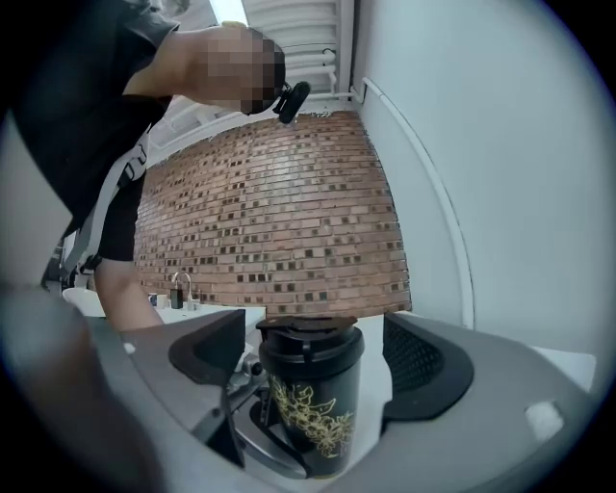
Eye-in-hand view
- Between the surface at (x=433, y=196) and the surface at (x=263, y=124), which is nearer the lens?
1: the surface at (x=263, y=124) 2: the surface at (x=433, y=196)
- 2
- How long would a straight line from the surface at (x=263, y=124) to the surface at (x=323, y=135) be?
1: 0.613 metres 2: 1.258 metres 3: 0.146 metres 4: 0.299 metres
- 1
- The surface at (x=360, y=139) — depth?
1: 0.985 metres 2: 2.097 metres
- 1
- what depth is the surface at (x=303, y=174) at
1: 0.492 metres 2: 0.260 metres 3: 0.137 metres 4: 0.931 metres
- 4
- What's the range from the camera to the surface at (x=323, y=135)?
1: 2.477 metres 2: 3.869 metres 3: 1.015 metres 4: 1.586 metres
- 3
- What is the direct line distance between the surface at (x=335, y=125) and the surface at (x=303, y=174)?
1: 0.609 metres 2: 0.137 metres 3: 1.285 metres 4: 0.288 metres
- 1
